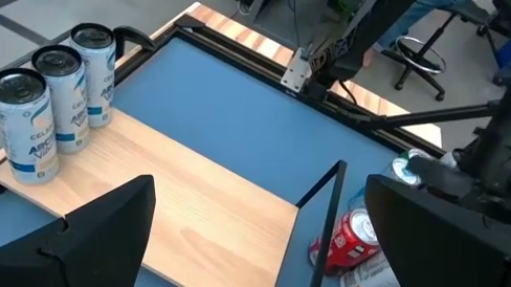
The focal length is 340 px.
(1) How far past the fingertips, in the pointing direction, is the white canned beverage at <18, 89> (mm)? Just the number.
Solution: 250
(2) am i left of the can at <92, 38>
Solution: nope
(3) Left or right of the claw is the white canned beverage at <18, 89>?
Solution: left
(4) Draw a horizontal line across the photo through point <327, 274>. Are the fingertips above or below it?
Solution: above
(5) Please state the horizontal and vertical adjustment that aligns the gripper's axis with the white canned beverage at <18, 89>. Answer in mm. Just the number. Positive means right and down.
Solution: (-233, 24)
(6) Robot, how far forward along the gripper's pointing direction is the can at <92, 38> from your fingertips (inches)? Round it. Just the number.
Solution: 14
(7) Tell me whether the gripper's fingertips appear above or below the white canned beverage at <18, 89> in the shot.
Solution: below
